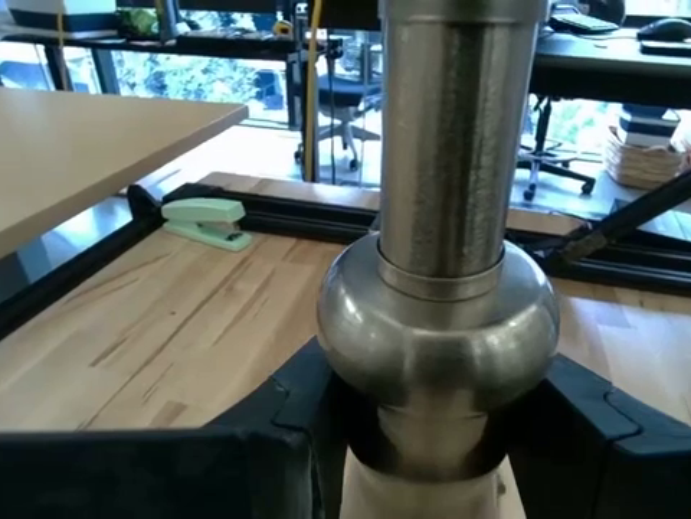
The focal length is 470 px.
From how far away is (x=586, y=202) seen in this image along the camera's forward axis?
2.59 metres

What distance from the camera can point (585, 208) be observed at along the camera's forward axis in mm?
2524

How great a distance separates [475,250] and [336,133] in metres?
2.74

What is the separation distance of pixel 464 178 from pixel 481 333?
0.02m

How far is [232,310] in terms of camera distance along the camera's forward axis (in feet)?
1.62

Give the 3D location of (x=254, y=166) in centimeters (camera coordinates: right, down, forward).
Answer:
(-50.3, -51.5, 262.1)

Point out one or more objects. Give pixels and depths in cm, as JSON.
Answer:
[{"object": "stem", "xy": [457, 144], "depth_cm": 6.0}]

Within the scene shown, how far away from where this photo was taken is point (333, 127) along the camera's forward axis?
265.0 cm

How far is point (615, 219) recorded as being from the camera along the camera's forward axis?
0.52 metres

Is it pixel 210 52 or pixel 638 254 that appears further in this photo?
pixel 210 52

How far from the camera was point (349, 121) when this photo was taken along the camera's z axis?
8.700 ft

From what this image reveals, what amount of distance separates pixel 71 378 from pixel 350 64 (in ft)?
8.10

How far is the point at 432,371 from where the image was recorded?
6.7cm

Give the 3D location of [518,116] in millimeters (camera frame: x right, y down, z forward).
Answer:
(23, -19, 61)

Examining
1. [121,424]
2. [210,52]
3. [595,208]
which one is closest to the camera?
[121,424]

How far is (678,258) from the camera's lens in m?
0.54

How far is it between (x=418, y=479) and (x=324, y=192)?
67.7 cm

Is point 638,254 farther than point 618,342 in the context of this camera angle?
Yes
